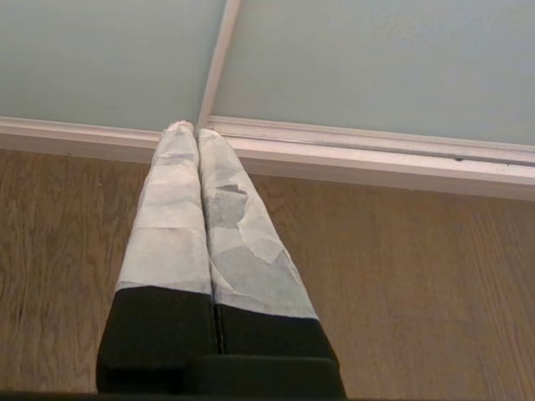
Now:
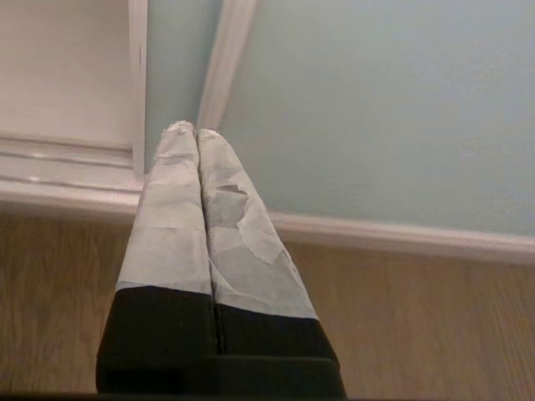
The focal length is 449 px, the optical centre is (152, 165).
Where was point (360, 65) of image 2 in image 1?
out of view
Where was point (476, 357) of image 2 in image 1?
[454, 279]
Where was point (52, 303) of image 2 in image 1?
[60, 229]
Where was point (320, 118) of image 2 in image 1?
[304, 29]
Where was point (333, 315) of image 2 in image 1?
[322, 241]
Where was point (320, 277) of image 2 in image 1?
[310, 208]
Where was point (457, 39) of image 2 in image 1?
out of view
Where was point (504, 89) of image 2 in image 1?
out of view
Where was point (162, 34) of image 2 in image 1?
out of view
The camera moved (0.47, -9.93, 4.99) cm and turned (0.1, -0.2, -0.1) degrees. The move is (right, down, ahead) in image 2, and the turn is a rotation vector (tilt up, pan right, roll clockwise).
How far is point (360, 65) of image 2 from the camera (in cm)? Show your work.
Match in image 1: out of view, so can't triangulate
Estimated depth ≈ 36.1 cm
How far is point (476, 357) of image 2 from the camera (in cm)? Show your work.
Match in image 1: (454, 279)
Lens distortion: small
Corrected for the turn = (454, 279) rotated by (-0.1, 0.2, 0.1) degrees = (456, 281)
Parallax in y = 281 - 357 = -76 px
Pixels from centre = 281 - 165 = 116 px
Depth = (focal length * move down - pixels from centre * move ahead) / parallax = (449 * (-9.93) - 116 * 4.99) / (-76) = (-4458.57 - 578.84) / (-76) = -5037.41 / (-76) = 66.3 cm
